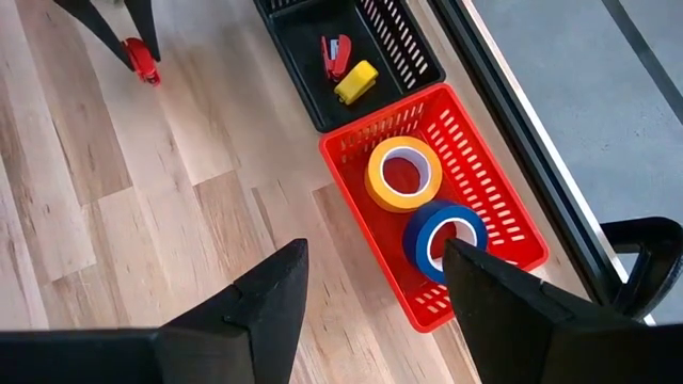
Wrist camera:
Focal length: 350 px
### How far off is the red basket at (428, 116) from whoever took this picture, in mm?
295 mm

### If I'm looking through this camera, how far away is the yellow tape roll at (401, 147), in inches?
11 in

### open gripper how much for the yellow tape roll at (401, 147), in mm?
64 mm

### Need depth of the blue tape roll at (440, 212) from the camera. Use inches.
10 in

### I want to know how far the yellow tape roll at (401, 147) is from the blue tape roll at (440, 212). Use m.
0.06 m

